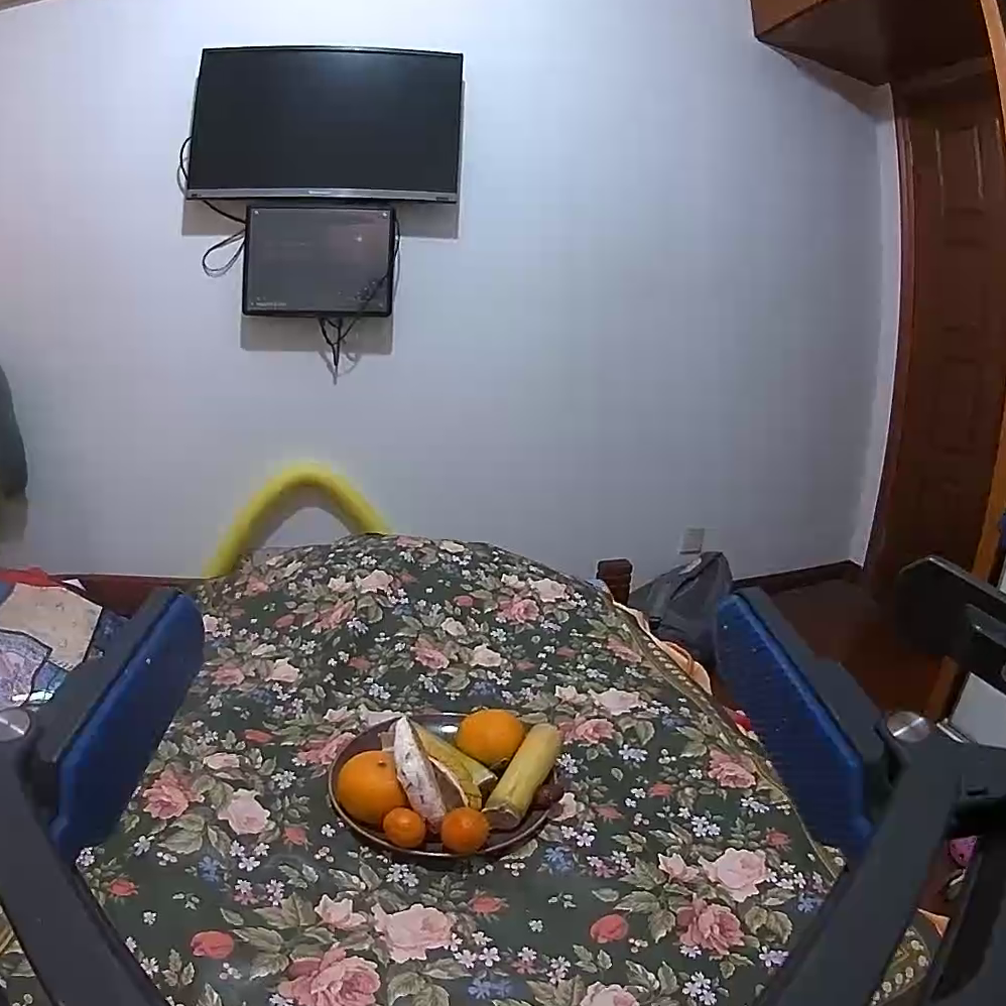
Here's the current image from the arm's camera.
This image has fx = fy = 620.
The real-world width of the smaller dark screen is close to 40.2 cm.
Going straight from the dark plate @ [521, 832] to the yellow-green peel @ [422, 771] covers 9.7 cm.
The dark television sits 147.7 cm from the camera.
